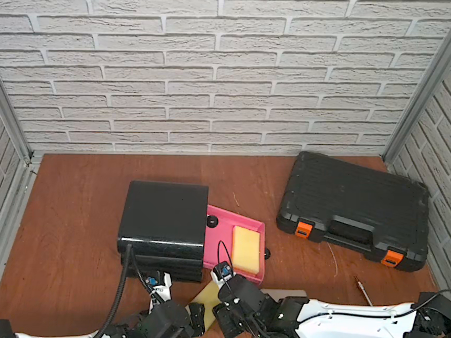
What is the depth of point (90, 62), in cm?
102.4
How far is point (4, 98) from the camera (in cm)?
108.3
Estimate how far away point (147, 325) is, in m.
0.659
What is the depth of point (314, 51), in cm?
100.3
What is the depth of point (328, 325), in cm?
56.4
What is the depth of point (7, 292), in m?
0.935
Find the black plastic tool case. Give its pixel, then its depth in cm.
(379, 214), 100.0 cm
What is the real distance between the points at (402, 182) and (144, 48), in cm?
80.4
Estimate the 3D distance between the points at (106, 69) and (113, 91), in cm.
7.2
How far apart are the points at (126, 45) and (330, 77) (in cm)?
57.0
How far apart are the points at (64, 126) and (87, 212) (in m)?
0.299
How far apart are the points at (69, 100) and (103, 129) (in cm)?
13.5
